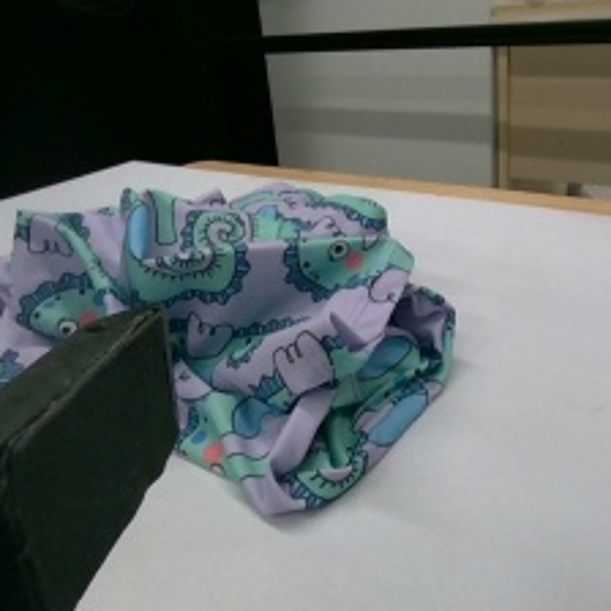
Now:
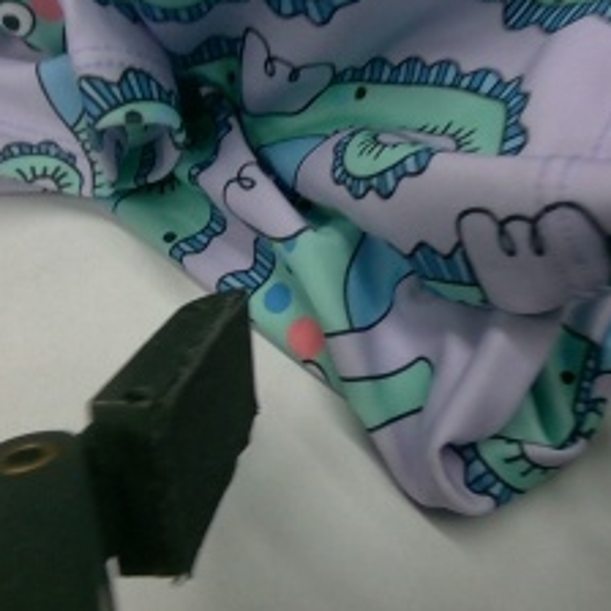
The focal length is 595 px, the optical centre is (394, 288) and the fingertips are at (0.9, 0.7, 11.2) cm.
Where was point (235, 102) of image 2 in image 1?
[183, 353]
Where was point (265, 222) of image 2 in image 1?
[192, 392]
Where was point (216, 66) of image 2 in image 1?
[174, 335]
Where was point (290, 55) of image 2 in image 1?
[210, 321]
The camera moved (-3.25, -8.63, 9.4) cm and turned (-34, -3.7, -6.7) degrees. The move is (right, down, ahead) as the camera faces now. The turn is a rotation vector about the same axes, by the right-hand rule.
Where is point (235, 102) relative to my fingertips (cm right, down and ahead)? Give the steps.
In image 1: (183, 353)
Lens distortion: small
Corrected for the turn = (183, 353) rotated by (34, 3.7, 6.7) degrees = (217, -50)
Disparity in y = -50 - 102 = -152 px
Pixels from centre = -50 - 288 = -338 px
Depth = (focal length * move down - pixels from centre * move ahead) / disparity = (595 * (-8.63) - (-338) * 9.4) / (-152) = (-5134.85 - (-3177.2)) / (-152) = -1957.65 / (-152) = 12.9 cm
Right of the camera = (x - centre x) * depth / focal length = (235 - 394) * 12.9 / 595 = -3.4 cm
Down from the camera = (y - centre y) * depth / focal length = (102 - 288) * 12.9 / 595 = -4.0 cm
From the fingertips = (right, down, depth) - fingertips = (-3.4, -4.0, 12.9) - (0.9, 0.7, 11.2) = (-4.3, -4.7, 1.7) cm
Between the fingers? no
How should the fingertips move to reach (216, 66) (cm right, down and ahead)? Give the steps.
In image 1: (174, 335)
Lens distortion: small
Corrected for the turn = (174, 335) rotated by (34, 3.7, 6.7) degrees = (205, -74)
Disparity in y = -74 - 66 = -140 px
Pixels from centre = -74 - 288 = -362 px
Depth = (focal length * move down - pixels from centre * move ahead) / disparity = (595 * (-8.63) - (-362) * 9.4) / (-140) = (-5134.85 - (-3402.8)) / (-140) = -1732.05 / (-140) = 12.4 cm
Right of the camera = (x - centre x) * depth / focal length = (216 - 394) * 12.4 / 595 = -3.7 cm
Down from the camera = (y - centre y) * depth / focal length = (66 - 288) * 12.4 / 595 = -4.6 cm
From the fingertips = (right, down, depth) - fingertips = (-3.7, -4.6, 12.4) - (0.9, 0.7, 11.2) = (-4.6, -5.3, 1.2) cm
Between the fingers? no
